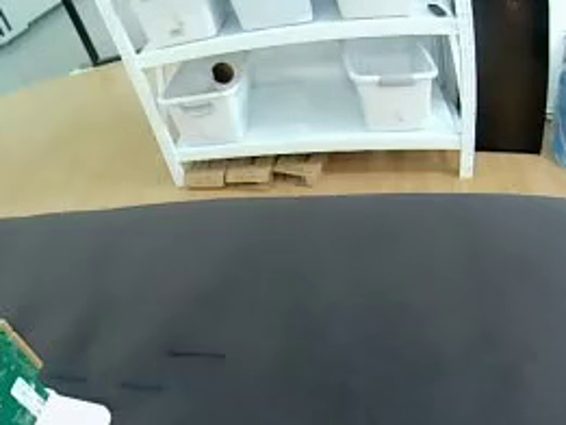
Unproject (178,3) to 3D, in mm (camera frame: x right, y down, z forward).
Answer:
(-278, -675, 1334)

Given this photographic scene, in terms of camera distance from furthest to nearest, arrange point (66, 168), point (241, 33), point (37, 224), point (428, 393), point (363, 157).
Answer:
point (66, 168)
point (363, 157)
point (241, 33)
point (37, 224)
point (428, 393)

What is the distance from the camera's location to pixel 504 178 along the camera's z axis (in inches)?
62.34

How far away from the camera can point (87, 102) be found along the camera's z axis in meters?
2.757

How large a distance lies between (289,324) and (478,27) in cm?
140.1

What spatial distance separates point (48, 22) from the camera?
10.309 ft

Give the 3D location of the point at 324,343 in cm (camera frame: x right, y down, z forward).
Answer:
(3.2, 9.0, 31.4)

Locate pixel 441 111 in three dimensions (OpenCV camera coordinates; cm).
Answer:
(62.2, -38.9, 165.3)

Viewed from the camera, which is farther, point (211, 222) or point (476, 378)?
point (211, 222)

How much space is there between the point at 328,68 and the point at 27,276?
1.735 m

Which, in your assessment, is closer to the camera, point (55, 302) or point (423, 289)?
point (423, 289)

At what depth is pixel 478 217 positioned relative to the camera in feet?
1.273

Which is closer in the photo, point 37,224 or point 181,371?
point 181,371

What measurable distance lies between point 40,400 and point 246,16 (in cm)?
132.7

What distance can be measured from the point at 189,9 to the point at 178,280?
1.217 m

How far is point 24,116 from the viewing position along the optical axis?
293.2 cm

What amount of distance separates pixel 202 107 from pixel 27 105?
2315 mm

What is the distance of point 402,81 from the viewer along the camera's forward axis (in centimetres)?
143.5

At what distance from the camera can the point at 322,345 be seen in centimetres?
31.3

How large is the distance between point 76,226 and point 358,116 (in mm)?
1372

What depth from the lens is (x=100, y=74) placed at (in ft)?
10.281

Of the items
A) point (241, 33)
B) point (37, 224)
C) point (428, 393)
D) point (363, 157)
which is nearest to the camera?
point (428, 393)

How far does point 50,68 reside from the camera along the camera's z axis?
3.409 metres
